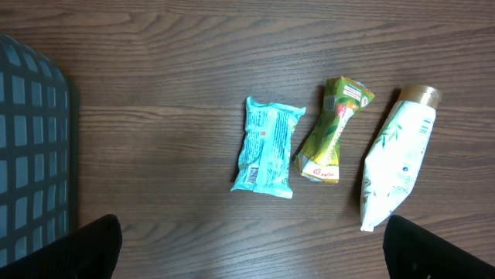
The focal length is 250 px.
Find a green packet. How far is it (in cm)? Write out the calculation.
Position in the image: (348, 97)
Edge pixels: (311, 179), (354, 80)
Apparent span = sqrt((354 - 311)^2 + (179 - 80)^2) = 108 px
True span ≈ 12.9 cm
Depth = focal length * true span / apparent span = 250 * 12.9 / 108 = 29.9 cm
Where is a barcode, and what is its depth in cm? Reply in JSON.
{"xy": [253, 171], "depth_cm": 33.0}
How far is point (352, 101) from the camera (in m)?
0.29
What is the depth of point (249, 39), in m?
0.35
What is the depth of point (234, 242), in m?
0.36
